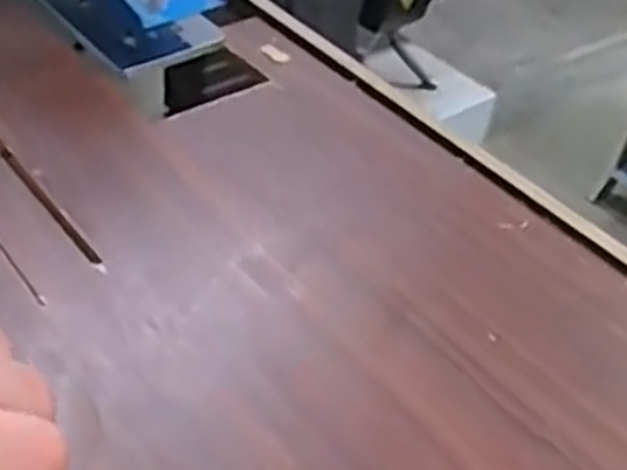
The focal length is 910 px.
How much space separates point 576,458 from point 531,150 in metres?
1.827

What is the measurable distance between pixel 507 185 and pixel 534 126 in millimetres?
1654

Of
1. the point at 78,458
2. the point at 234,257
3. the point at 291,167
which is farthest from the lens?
the point at 291,167

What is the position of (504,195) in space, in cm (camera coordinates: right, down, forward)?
(16.7, -3.6, 83.4)

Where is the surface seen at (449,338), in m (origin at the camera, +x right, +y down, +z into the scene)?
(0.100, 0.077, 0.706)

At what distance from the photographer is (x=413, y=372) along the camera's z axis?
2.233 feet

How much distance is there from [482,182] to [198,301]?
292mm

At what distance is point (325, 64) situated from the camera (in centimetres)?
96.7

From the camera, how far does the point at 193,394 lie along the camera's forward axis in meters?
0.650

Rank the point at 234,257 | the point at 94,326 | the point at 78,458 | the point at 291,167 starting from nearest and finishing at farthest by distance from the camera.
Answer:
1. the point at 78,458
2. the point at 94,326
3. the point at 234,257
4. the point at 291,167

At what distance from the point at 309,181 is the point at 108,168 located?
179 millimetres

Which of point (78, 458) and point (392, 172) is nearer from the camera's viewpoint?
point (78, 458)

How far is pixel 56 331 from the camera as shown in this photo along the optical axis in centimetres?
65.9

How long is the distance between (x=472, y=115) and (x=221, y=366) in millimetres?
1039

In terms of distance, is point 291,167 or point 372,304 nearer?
point 372,304

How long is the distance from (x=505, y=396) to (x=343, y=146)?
0.916ft

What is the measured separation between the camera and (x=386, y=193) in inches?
31.62

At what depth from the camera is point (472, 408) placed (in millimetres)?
665

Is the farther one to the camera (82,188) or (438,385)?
(82,188)

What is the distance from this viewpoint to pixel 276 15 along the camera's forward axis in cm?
101.5

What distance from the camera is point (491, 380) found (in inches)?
26.97

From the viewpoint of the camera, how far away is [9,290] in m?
0.687

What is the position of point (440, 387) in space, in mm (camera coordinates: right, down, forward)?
(89, 108, 675)
